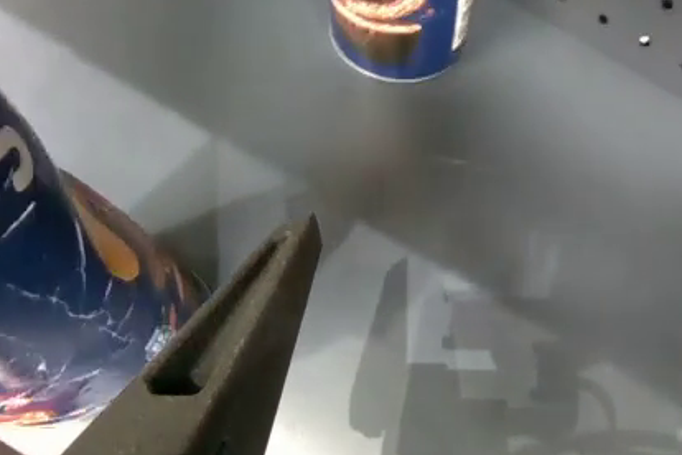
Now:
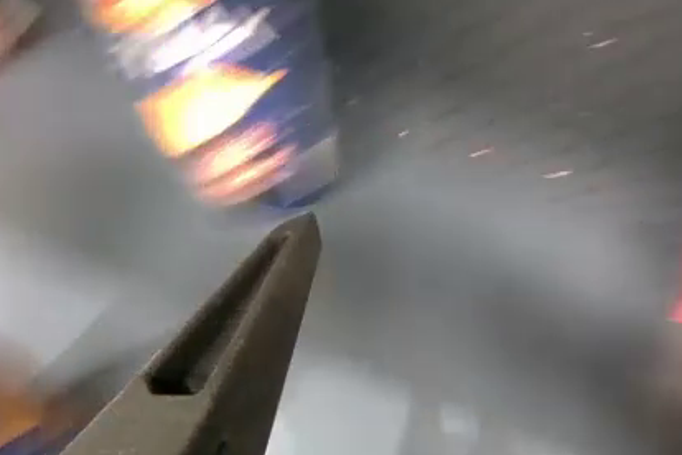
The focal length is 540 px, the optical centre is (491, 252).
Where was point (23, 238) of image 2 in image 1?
[87, 26]
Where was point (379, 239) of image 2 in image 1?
[522, 110]
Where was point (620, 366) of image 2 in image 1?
out of view
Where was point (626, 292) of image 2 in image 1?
out of view
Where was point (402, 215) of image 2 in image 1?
[553, 84]
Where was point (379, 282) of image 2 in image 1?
[519, 165]
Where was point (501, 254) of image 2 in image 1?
[670, 158]
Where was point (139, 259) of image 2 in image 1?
[227, 80]
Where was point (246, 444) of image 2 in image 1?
on the gripper
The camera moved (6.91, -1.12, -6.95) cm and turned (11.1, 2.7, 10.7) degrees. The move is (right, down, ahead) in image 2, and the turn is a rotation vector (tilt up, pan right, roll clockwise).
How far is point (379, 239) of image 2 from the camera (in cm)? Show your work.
In image 1: (522, 110)
Lens distortion: small
Corrected for the turn = (522, 110) rotated by (-11.1, -2.7, -10.7) degrees = (480, 216)
Disparity in x = 480 - 379 = 101 px
Pixels from centre = 480 - 491 = -11 px
Depth = (focal length * move right - pixels from centre * move ahead) / disparity = (540 * 6.91 - (-11) * (-6.95)) / 101 = (3731.4 - 76.45) / 101 = 3654.95 / 101 = 36.2 cm
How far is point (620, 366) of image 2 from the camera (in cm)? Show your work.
In image 1: out of view, so can't triangulate
Estimated depth: about 33.0 cm
